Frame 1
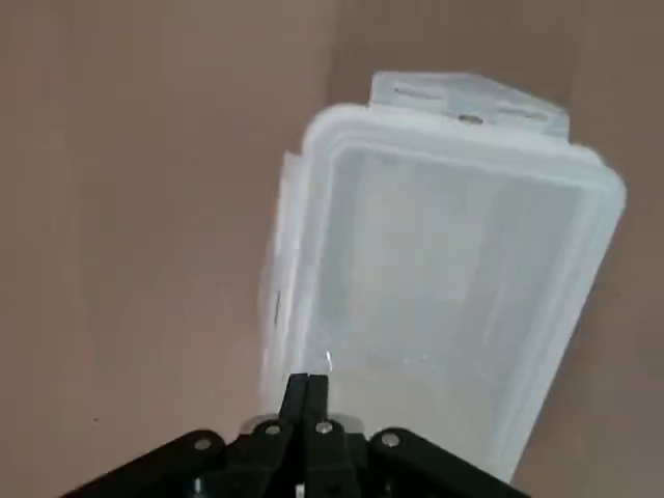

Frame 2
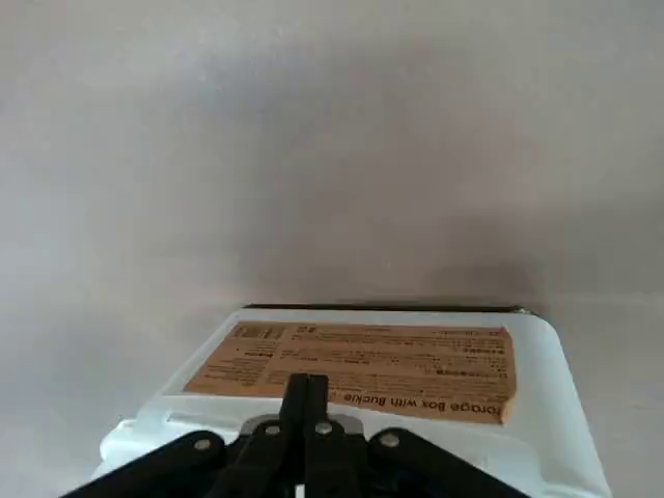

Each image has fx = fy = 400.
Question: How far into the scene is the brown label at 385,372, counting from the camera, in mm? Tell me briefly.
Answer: That's 185 mm.

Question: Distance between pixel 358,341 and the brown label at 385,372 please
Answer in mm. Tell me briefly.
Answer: roughly 31 mm

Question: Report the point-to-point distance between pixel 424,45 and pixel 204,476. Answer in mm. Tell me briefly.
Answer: Somewhere around 170 mm.

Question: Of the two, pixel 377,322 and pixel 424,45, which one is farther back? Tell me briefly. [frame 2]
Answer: I think pixel 377,322.

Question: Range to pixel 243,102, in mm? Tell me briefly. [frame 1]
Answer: Maybe 294 mm.

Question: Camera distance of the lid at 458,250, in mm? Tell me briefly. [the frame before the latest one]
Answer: 302 mm or so.

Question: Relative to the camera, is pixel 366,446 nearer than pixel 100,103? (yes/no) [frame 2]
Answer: Yes.

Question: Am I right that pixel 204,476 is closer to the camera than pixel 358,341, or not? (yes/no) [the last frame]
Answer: Yes.

